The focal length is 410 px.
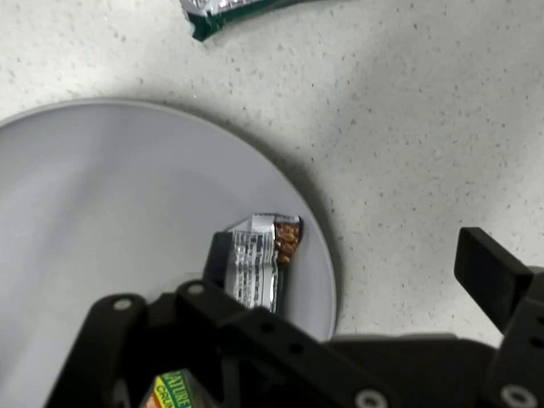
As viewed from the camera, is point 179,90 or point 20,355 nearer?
point 179,90

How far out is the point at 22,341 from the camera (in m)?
0.265

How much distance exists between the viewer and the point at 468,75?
25.6cm

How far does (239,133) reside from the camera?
0.820ft

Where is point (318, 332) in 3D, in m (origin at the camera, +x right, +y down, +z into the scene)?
(0.031, 0.087, 0.281)

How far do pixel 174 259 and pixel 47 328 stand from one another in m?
0.094

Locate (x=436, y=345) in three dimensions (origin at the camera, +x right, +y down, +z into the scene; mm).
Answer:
(36, 31, 93)

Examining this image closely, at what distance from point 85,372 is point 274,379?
1.48 inches

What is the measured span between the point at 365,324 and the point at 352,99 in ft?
0.519

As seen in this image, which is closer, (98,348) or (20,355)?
(98,348)

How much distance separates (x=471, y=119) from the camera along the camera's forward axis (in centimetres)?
26.4

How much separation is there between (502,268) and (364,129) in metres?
0.148

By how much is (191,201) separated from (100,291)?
3.28 inches

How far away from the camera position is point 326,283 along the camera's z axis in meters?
0.268

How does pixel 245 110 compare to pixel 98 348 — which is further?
pixel 245 110

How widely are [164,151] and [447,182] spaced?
183 millimetres

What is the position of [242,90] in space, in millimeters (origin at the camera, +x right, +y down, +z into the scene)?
(-18, -67, 243)

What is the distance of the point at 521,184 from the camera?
281 millimetres

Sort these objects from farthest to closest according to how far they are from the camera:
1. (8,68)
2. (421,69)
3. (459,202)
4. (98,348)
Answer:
1. (459,202)
2. (421,69)
3. (8,68)
4. (98,348)

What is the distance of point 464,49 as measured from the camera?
0.824ft

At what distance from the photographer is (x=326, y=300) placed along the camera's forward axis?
0.895 feet

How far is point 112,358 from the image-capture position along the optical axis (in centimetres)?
8.6

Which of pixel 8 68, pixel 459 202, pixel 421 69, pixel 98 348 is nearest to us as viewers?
pixel 98 348
